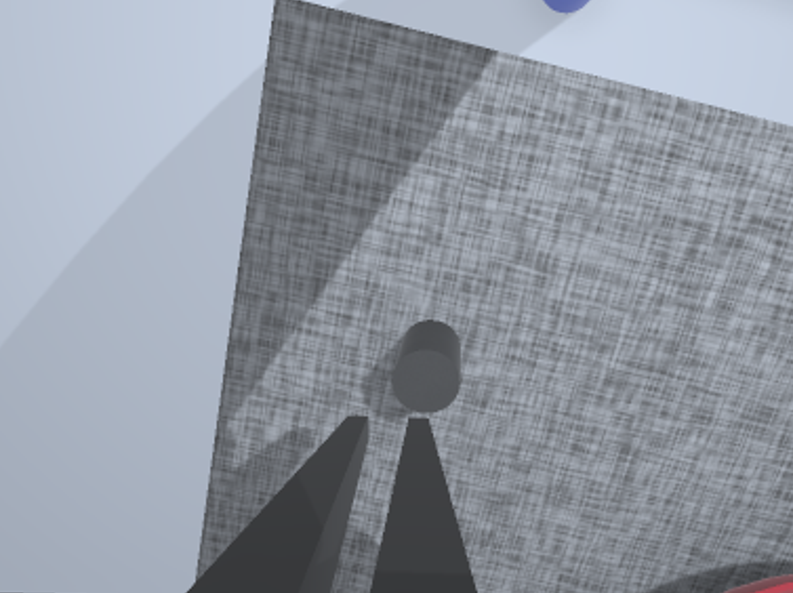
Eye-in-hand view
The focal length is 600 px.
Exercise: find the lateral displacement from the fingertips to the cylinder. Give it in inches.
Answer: 0.3 in right
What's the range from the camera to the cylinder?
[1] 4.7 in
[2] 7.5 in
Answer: [2]
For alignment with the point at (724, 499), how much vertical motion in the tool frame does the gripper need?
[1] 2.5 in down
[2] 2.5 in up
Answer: [1]
